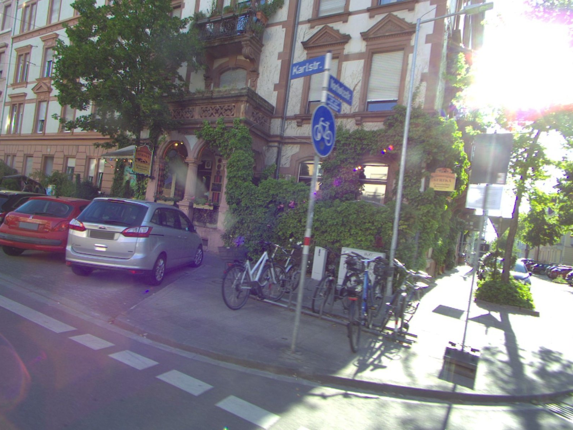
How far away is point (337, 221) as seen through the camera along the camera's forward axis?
1005 centimetres

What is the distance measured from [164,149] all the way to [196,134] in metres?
1.96

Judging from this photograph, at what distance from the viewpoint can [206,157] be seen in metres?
15.7

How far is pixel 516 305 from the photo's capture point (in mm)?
10348

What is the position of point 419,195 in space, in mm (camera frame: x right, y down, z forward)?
(4063, -583, 11152)

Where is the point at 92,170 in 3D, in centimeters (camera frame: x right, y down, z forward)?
(-1127, -250, 1993)

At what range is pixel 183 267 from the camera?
28.2ft

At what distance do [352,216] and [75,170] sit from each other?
1788 centimetres

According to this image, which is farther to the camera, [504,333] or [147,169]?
[147,169]

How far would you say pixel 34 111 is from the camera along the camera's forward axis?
2304 centimetres

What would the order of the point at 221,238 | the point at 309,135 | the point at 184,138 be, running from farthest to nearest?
the point at 184,138
the point at 221,238
the point at 309,135

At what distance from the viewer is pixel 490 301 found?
418 inches

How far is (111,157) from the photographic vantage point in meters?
15.8

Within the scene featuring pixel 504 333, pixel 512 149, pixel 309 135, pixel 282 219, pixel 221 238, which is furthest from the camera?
pixel 221 238

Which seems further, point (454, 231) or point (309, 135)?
point (454, 231)

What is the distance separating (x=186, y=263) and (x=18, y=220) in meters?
3.80

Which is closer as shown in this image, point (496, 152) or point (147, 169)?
point (496, 152)

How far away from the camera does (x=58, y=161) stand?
2118 cm

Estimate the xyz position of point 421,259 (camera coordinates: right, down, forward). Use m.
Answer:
(4.13, 1.34, 11.09)

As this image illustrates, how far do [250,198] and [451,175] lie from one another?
6.30 meters

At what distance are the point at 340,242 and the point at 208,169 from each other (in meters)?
7.89

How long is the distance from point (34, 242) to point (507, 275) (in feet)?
43.8

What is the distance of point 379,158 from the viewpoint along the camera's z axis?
40.0 ft
